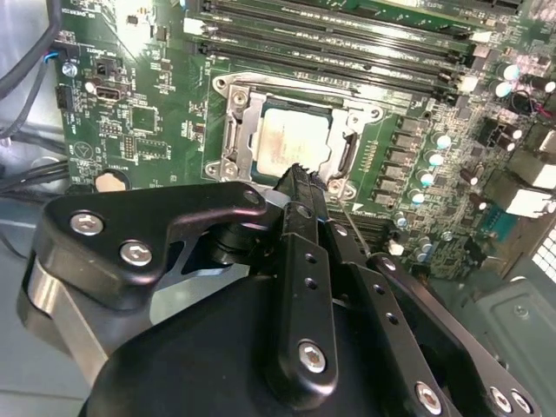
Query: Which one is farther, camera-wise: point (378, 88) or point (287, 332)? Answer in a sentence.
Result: Of point (378, 88) and point (287, 332), the more remote from the camera is point (378, 88).
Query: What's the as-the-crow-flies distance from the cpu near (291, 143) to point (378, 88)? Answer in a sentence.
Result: The distance from the cpu near (291, 143) to point (378, 88) is 2.4 inches.
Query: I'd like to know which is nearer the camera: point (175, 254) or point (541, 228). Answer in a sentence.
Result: Comparing point (175, 254) and point (541, 228), the smaller distance from the camera belongs to point (175, 254).
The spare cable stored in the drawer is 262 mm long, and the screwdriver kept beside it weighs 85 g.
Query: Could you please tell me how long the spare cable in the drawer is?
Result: The spare cable in the drawer is 262 mm long.
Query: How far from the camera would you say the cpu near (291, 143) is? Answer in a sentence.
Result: Relative to the camera, the cpu near (291, 143) sits at a depth of 8.3 inches.
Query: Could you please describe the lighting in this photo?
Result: Bright, with some glare on shiny surfaces.
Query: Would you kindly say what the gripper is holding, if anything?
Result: The gripper does not appear to be holding anything, though its fingertips are close to the socket area.
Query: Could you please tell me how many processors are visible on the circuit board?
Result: There is one processor visible.
